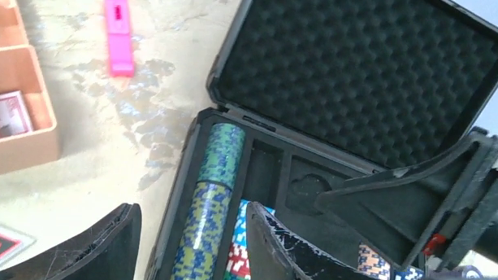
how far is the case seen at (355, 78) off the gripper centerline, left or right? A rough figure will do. right: 18cm
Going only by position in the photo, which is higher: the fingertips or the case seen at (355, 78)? the case seen at (355, 78)
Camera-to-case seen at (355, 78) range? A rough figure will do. about 43cm
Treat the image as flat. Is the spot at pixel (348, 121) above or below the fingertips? above
